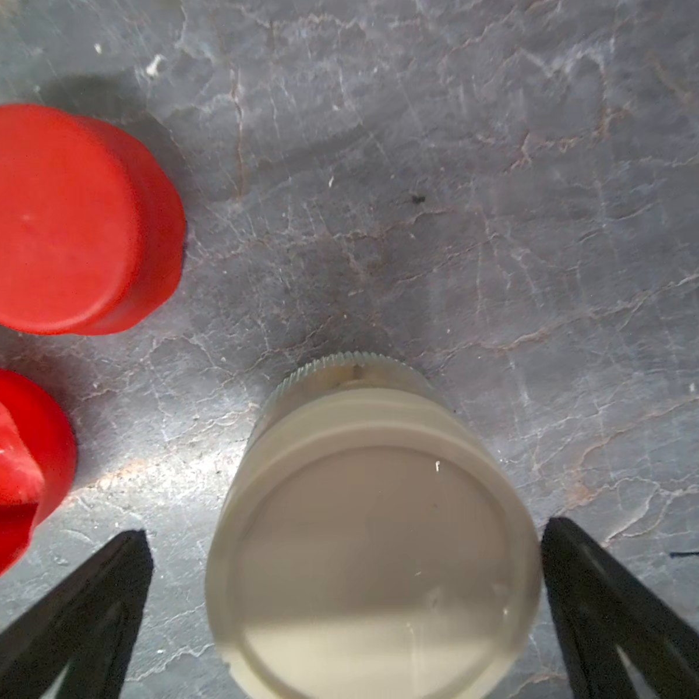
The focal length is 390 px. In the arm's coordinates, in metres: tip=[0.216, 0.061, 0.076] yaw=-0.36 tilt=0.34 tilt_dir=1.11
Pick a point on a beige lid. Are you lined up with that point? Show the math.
Beige lid: at (375, 561)
Going straight down, the gripper lands at: (340, 561)
Gap right in the image ≈ 0.007 m
Gap up in the image ≈ 0.007 m
Image right, in the arm's axes = (cos(yaw), sin(yaw)) = (cos(-0.36), sin(-0.36)) = (0.936, -0.352)
Image up, in the arm's axes = (-sin(yaw), cos(yaw)) = (0.352, 0.936)
Move = gap right × image right + gap up × image up = 0.007 × (0.936, -0.352) + 0.007 × (0.352, 0.936) = (0.009, 0.004) m
Target = tip + move = (0.216, 0.061) + (0.009, 0.004) = (0.225, 0.065) m
Length of the move = √(0.009² + 0.004²) = 0.010 m
Lined up (within 0.02 m)? 0.010 < 0.02, so yes
